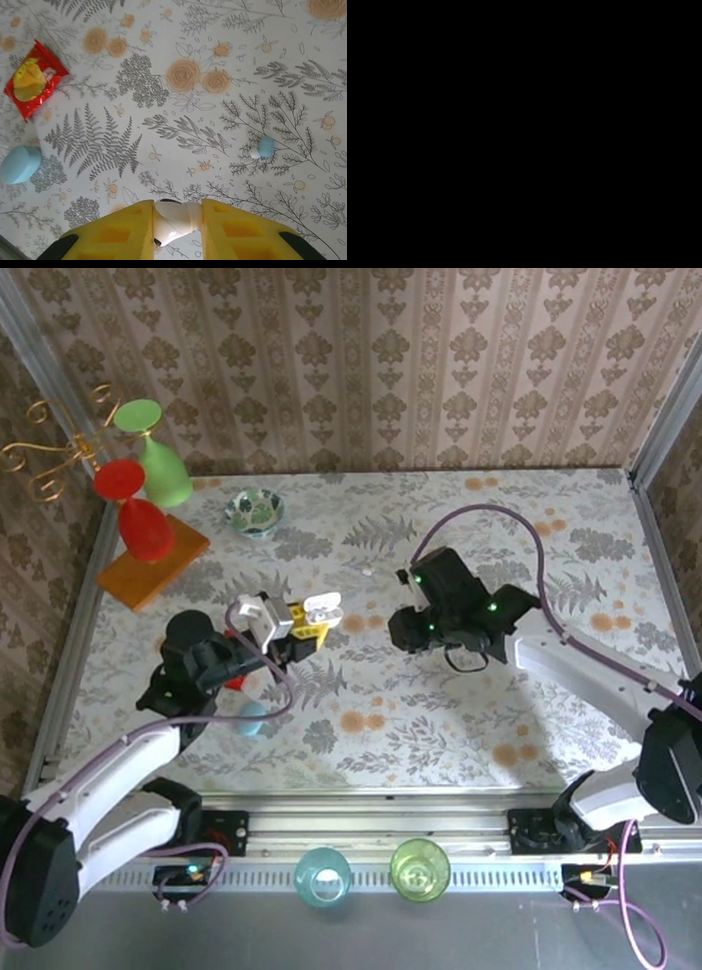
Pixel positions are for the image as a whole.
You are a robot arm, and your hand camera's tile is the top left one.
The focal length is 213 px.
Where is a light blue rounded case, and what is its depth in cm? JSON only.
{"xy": [20, 164], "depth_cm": 29.0}
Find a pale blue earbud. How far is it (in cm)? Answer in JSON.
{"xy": [264, 147], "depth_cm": 20.9}
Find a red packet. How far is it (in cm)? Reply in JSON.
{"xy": [34, 78], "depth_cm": 31.0}
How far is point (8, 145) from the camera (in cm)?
33.2
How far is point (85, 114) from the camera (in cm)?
29.4
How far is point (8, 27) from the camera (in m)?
0.362
